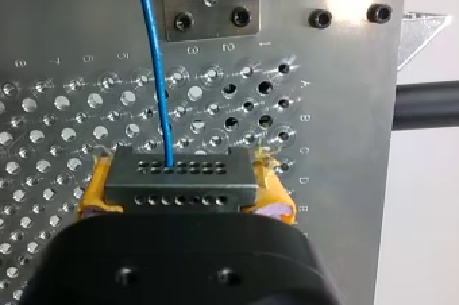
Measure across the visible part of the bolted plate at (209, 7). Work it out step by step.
Physical size ≈ 5.1 cm
Edges: (162, 11), (258, 11)
Size in the image = 258 − 162 = 96 px
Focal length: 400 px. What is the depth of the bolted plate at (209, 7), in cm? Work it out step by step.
Depth = focal length × physical size / size in the image = 400 × 5.1 / 96 = 21.2 cm
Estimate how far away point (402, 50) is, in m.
0.234
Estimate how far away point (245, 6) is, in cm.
21.3
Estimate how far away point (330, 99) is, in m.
0.233
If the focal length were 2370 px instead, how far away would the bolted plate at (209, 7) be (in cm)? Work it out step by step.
Depth = focal length × physical size / size in the image = 2370 × 5.1 / 96 = 125.9 cm
